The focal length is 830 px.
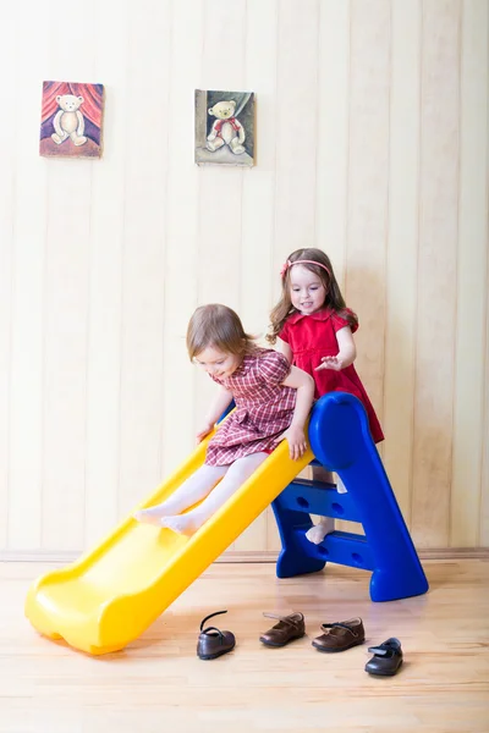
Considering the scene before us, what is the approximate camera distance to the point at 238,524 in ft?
6.86

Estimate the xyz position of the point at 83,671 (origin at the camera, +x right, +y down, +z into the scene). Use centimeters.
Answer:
(-35, 66, 180)

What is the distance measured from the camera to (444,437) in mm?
2928

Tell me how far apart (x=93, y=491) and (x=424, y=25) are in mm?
1973

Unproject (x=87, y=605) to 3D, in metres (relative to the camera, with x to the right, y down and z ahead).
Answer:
(-0.38, 0.57, 1.99)

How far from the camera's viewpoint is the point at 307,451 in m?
2.27

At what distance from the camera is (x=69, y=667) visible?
1.83 m

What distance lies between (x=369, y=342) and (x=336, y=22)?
1.11 m

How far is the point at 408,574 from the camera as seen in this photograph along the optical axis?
243 cm

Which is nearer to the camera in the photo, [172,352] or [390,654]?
[390,654]

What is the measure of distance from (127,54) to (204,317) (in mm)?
1127

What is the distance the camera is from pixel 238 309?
9.29 feet

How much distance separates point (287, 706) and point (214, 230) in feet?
5.41

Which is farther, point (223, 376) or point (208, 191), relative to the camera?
point (208, 191)

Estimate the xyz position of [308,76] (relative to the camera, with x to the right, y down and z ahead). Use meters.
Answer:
(0.22, -1.00, 2.85)

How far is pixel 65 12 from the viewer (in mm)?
2768

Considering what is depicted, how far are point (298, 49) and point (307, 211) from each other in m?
0.55

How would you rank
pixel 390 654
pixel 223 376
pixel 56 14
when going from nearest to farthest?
pixel 390 654
pixel 223 376
pixel 56 14

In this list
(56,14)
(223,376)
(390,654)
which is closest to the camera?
(390,654)

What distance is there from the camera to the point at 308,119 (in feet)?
9.34

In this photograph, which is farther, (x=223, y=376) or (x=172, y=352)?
(x=172, y=352)

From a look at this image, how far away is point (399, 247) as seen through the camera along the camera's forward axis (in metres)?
2.90

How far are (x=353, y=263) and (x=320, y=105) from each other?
554mm
